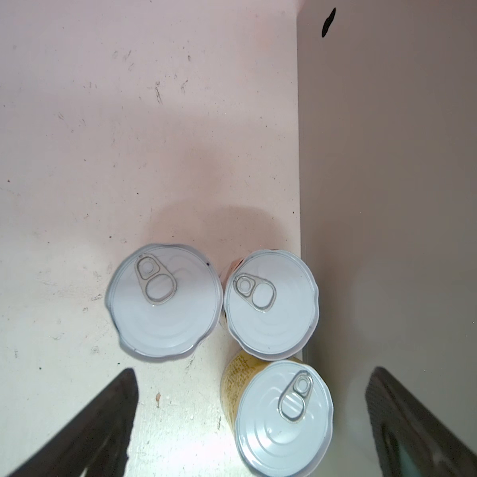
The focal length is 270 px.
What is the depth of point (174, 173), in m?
0.254
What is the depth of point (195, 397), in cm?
22.9
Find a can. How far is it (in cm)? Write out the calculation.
Position in the image: (165, 289)
Endpoints: (146, 245), (185, 356)
Apparent size = sqrt((185 - 146)^2 + (356 - 245)^2) = 118 px
Real size: about 7.4 cm
Distance from the camera = focal length * real size / apparent size = 270 * 7.4 / 118 = 16.9 cm
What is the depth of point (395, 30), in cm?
16.8
